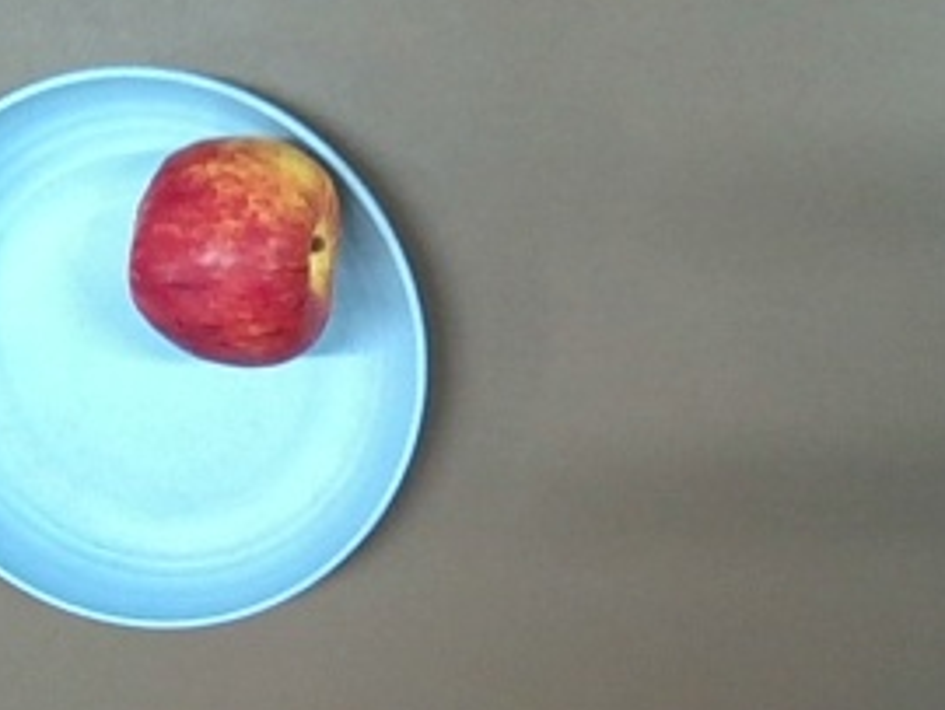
(1) To set a cup down as far from the apple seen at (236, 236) as possible, which side of the image should it go on, left or right?
Solution: Right
(2) Suppose a fan blew on the apple from the side that faces the centre of the picture. Which way would it get pushed, left or right?
Solution: Left
